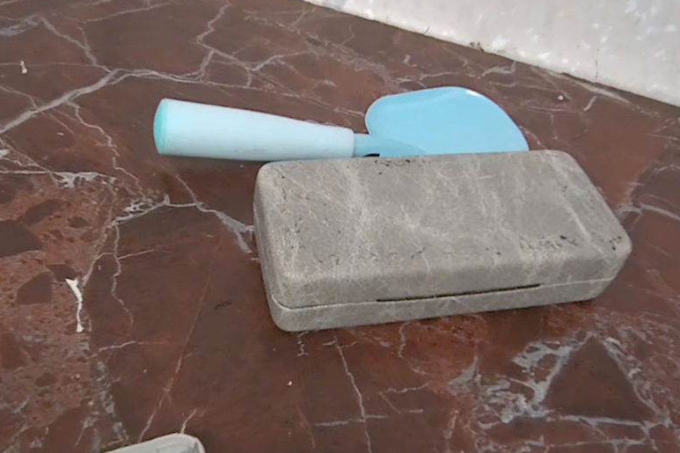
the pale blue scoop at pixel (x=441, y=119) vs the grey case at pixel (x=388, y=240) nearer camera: The grey case
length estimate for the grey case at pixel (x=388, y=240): 6 in
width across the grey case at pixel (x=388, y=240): 3 in
